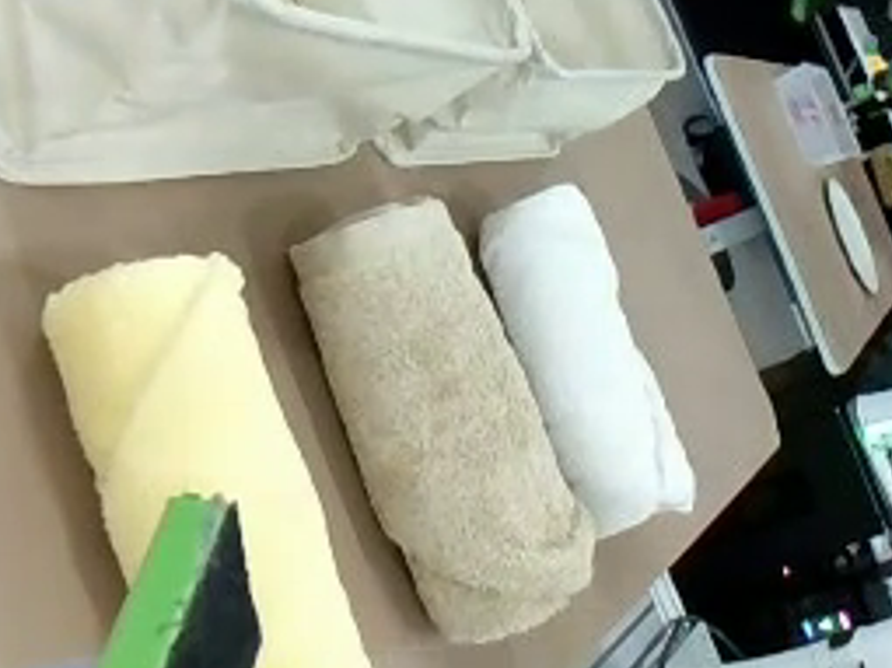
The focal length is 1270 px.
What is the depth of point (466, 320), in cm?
59.3
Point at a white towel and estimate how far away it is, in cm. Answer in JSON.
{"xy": [543, 253], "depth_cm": 77.8}
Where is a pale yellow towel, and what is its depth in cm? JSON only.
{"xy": [173, 400], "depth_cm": 41.7}
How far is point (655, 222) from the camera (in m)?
1.157
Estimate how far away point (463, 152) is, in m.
0.829
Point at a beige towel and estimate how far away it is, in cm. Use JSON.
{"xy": [473, 498], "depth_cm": 55.9}
